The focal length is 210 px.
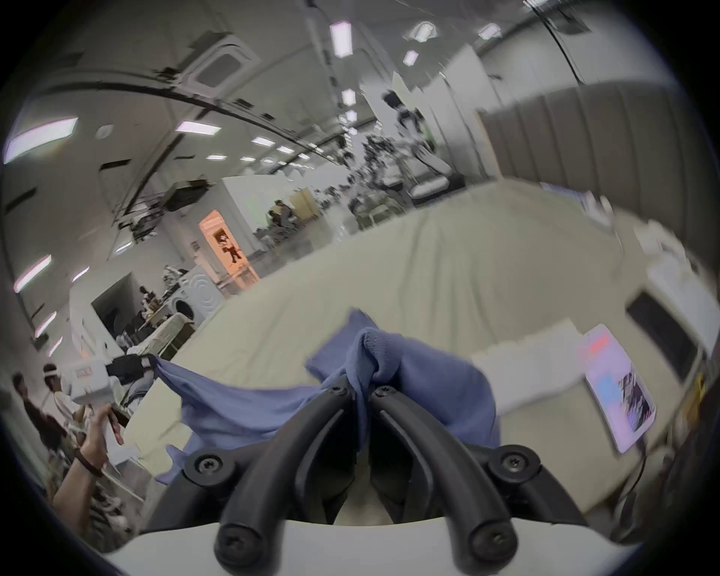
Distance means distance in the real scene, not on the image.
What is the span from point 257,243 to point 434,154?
259.85 inches

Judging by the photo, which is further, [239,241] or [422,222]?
[239,241]

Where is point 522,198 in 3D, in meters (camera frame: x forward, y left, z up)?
(0.542, -0.548, 0.301)

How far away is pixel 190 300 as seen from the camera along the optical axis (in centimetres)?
218.7

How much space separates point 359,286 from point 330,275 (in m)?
0.199

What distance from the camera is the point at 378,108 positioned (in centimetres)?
445.6

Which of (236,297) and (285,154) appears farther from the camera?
(285,154)

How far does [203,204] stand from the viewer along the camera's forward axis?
19.717 ft

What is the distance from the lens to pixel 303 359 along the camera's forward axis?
1.297 feet

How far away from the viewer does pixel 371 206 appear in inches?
59.38

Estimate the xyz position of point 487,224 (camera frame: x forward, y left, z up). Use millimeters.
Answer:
(516, -359, 179)

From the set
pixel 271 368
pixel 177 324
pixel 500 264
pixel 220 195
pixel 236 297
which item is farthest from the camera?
pixel 220 195

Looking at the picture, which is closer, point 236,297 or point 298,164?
point 236,297

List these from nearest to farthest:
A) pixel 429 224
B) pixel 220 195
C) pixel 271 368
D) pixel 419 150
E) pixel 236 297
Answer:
pixel 271 368 < pixel 429 224 < pixel 236 297 < pixel 419 150 < pixel 220 195

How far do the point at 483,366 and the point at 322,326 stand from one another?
1.125 ft

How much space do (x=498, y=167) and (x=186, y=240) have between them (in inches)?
345.73

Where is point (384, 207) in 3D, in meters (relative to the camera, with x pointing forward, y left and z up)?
(1.491, -0.183, 0.595)

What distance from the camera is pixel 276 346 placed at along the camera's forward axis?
0.480 meters

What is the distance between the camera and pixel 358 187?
3.694 metres

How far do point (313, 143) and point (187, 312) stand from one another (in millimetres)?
7579

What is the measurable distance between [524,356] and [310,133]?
30.169 feet

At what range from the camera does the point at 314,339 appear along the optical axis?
1.435 feet

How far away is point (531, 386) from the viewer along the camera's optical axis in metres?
0.170
